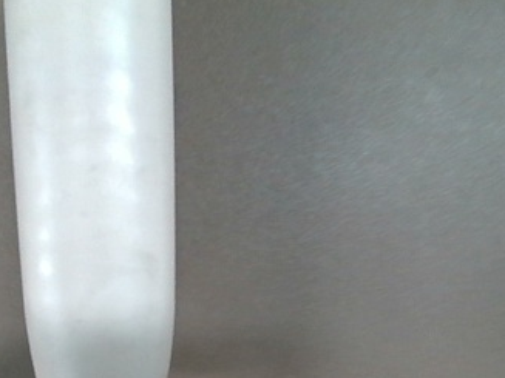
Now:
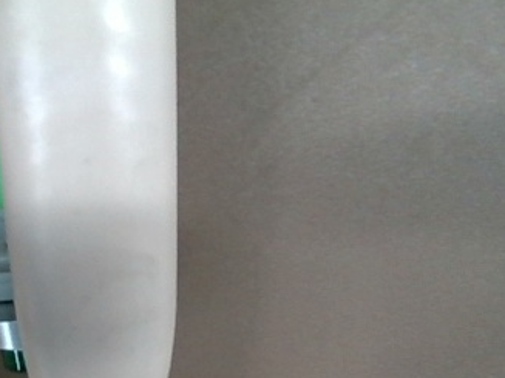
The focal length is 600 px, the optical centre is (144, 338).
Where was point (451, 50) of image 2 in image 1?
out of view
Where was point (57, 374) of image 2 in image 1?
moved
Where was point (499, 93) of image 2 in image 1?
out of view
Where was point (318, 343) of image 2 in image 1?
out of view
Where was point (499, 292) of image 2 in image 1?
out of view
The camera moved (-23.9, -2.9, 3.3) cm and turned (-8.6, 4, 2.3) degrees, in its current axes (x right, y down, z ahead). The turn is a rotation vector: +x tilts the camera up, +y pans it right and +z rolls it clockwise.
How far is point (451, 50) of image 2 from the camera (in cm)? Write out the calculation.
In image 1: out of view, so can't triangulate
Depth ≈ 16.6 cm
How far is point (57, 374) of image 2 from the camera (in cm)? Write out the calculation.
In image 1: it moved, so can't triangulate
Depth ≈ 13.6 cm
